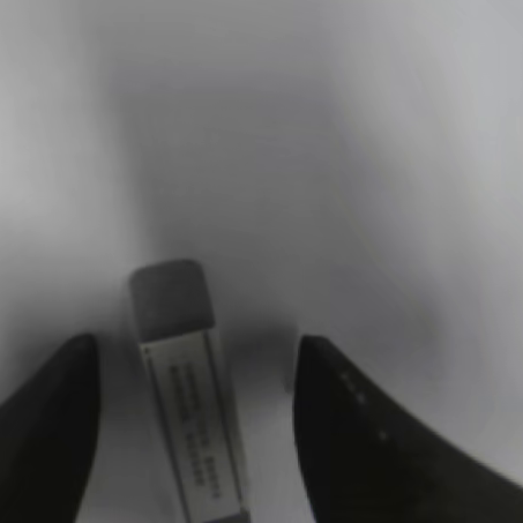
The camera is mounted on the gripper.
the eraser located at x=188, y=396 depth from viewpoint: 11.8 cm
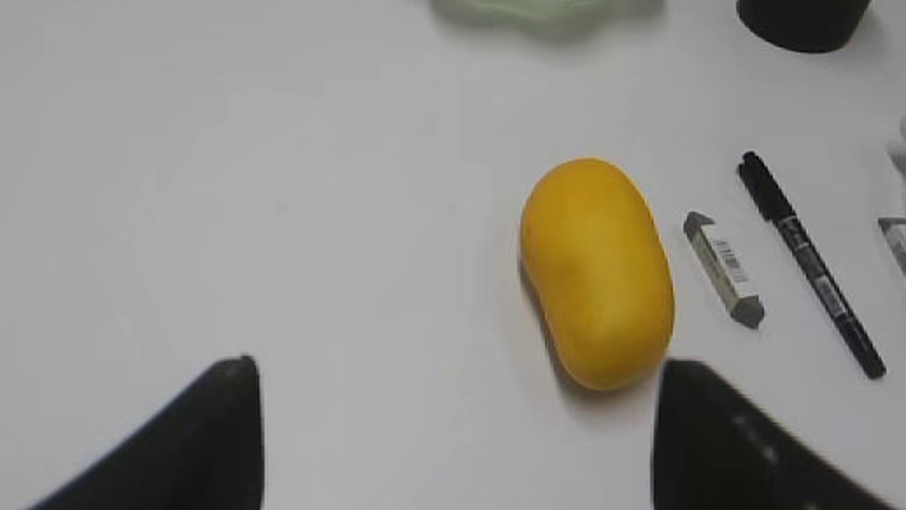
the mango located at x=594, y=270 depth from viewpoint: 37.5 cm
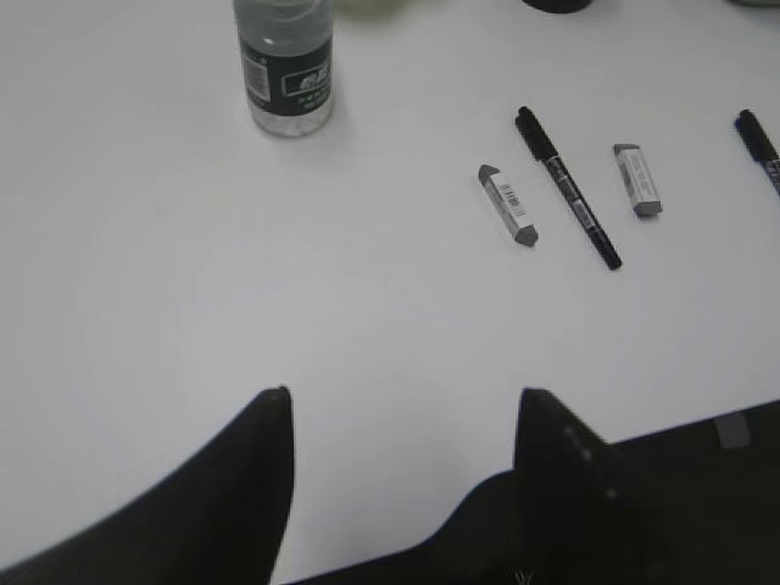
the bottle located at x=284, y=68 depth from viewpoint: 36.5 cm
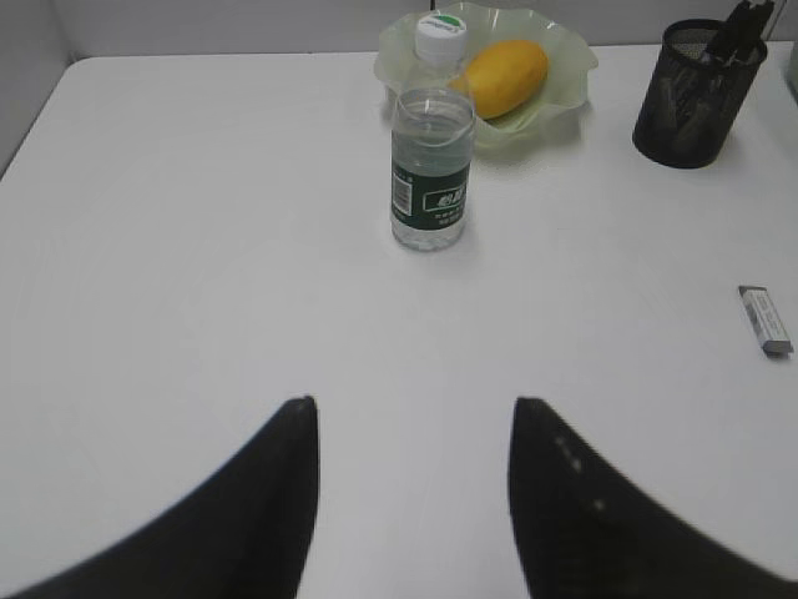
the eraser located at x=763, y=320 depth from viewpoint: 43.1 cm
